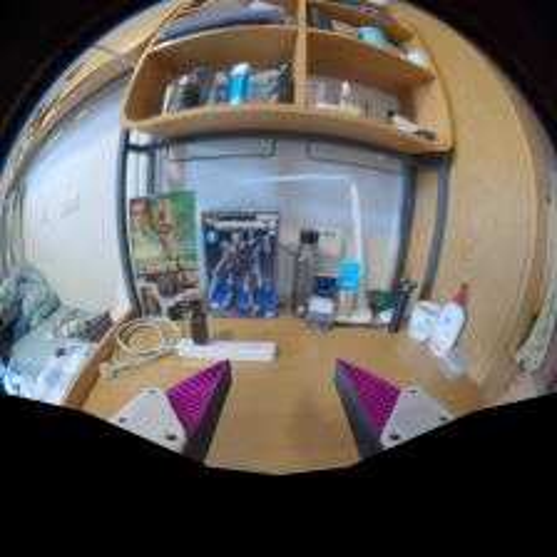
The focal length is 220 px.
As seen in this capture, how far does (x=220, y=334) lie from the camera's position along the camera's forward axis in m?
0.55

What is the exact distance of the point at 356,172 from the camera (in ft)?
2.07

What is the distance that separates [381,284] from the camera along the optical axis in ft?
2.55

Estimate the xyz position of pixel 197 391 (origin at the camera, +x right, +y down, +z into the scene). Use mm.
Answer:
(-46, 64, 104)

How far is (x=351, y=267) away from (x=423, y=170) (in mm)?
443

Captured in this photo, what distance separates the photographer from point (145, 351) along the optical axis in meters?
0.43

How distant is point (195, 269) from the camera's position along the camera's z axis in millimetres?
574

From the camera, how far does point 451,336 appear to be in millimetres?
404

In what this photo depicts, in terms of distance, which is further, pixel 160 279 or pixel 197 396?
pixel 160 279

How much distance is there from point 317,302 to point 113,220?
32.29 inches

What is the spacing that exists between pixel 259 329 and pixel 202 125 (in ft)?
1.82

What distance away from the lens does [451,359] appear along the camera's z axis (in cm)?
37.1

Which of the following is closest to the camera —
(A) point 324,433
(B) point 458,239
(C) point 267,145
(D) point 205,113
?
(A) point 324,433

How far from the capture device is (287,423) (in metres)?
0.31

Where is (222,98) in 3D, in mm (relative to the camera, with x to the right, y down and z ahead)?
(-127, -403, 346)

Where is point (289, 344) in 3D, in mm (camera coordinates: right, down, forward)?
(27, 166, 525)

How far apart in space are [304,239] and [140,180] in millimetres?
615

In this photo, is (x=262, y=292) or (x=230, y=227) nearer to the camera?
(x=230, y=227)

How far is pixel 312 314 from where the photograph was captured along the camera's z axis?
0.58 meters

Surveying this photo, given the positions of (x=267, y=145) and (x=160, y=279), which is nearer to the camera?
(x=160, y=279)

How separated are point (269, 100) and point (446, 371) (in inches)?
29.23

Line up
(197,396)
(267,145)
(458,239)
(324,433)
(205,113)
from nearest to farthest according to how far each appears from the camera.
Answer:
(197,396) → (324,433) → (205,113) → (458,239) → (267,145)
